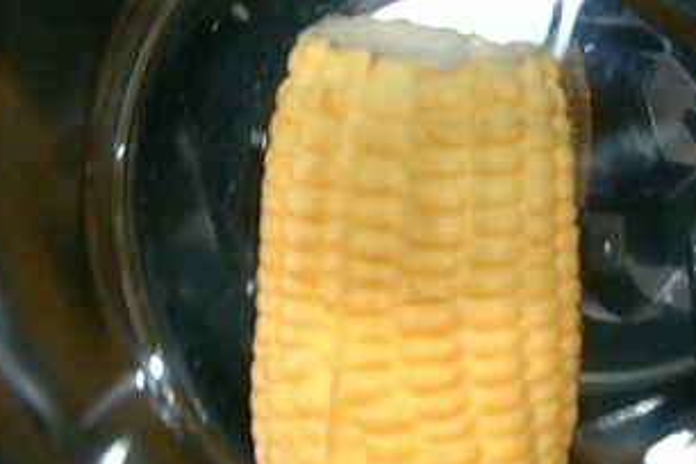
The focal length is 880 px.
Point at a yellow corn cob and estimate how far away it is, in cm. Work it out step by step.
Pixel: (417, 340)
Edge pixels: (253, 371), (576, 371)
Apparent size = 576 - 253 = 323 px
Actual size ≈ 4.4 cm
Depth = focal length · actual size / apparent size = 880 · 4.4 / 323 = 12.0 cm
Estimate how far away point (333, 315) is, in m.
0.109
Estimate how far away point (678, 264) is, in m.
0.221
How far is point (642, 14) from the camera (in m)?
0.210
